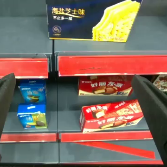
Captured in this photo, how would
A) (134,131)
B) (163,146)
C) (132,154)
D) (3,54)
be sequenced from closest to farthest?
(163,146)
(3,54)
(134,131)
(132,154)

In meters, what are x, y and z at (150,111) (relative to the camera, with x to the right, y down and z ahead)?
(0.042, 0.018, 0.105)

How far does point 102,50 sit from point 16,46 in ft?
0.538

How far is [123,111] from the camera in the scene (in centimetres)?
55.3

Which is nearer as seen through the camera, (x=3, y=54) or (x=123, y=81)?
(x=3, y=54)

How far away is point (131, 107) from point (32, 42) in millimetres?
418

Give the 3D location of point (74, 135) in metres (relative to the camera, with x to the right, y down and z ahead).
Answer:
(-0.038, 0.206, 0.602)

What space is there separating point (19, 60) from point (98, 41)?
155 millimetres

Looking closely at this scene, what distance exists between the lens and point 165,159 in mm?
90

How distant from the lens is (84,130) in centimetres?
57.7

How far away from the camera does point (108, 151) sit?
2.849ft

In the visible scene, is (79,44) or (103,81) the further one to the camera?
(103,81)

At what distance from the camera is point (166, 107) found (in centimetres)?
9.7

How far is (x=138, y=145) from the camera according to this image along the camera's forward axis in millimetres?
950

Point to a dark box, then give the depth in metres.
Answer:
[94,18], 0.271 metres

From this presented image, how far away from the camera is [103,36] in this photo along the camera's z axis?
0.981ft

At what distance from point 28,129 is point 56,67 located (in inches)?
15.08

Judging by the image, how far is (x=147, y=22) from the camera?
1.207 feet
